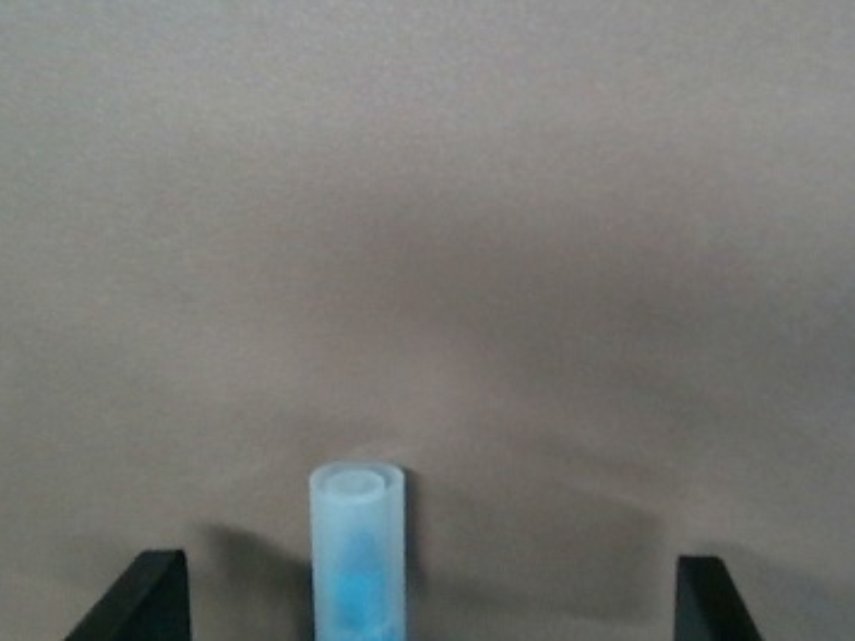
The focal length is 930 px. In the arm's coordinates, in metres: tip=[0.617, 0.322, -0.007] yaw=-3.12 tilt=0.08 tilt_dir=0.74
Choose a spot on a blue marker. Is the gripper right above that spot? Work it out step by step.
Blue marker: at (356, 498)
Where the gripper would land: (441, 586)
Gap right in the image ≈ -0.013 m
Gap up in the image ≈ 0.021 m
Image right, in the arm's axes = (cos(yaw), sin(yaw)) = (cos(-3.12), sin(-3.12)) = (-1.000, -0.022)
Image up, in the arm's axes = (-sin(yaw), cos(yaw)) = (0.022, -1.000)
Move = gap right × image right + gap up × image up = -0.013 × (-1.000, -0.022) + 0.021 × (0.022, -1.000) = (0.013, -0.021) m
Target = tip + move = (0.617, 0.322) + (0.013, -0.021) = (0.630, 0.301) m
Length of the move = √(0.013² + (-0.021)²) = 0.025 m
Lined up (within 0.02 m)? 0.025 ≥ 0.02, so no
